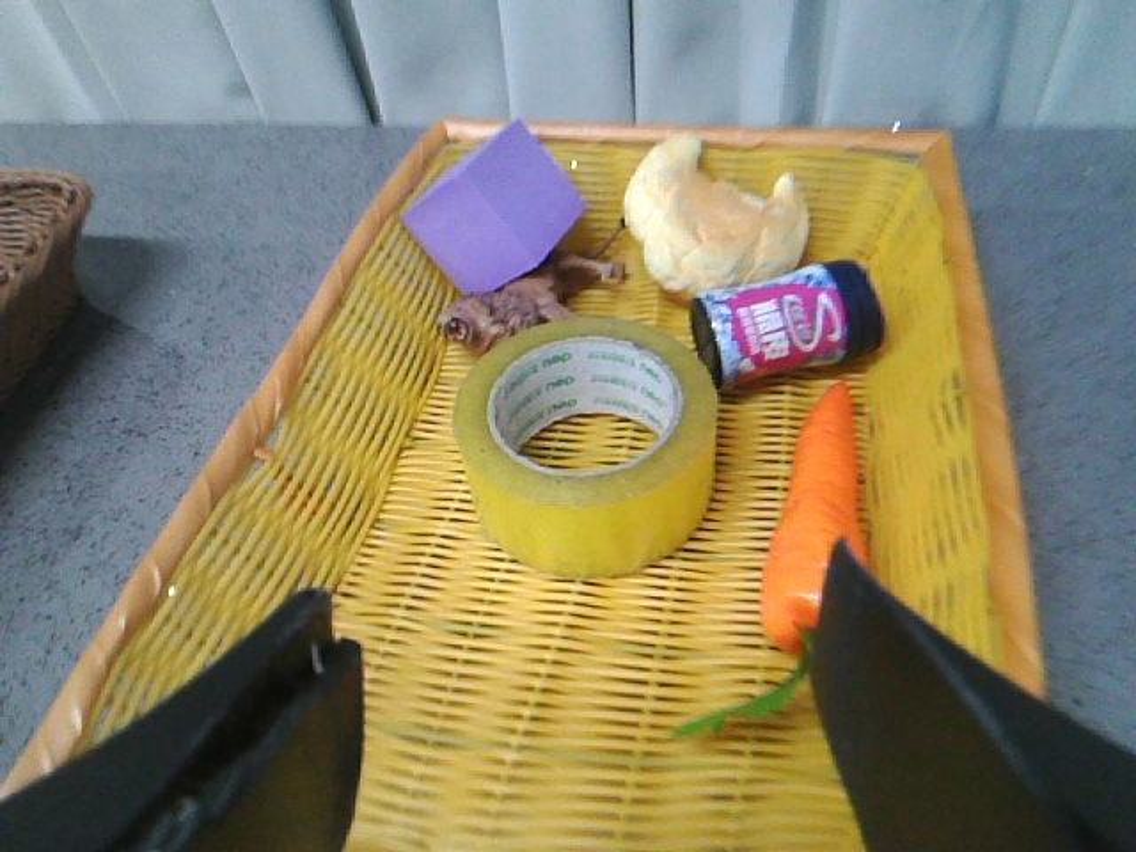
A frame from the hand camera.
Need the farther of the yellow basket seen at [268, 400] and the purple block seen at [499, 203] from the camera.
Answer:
purple block
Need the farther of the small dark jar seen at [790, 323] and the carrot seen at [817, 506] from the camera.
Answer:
small dark jar
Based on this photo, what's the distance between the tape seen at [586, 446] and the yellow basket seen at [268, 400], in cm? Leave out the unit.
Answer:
14.6
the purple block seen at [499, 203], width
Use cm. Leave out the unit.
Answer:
8.3
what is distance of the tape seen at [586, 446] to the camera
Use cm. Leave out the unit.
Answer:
41.8
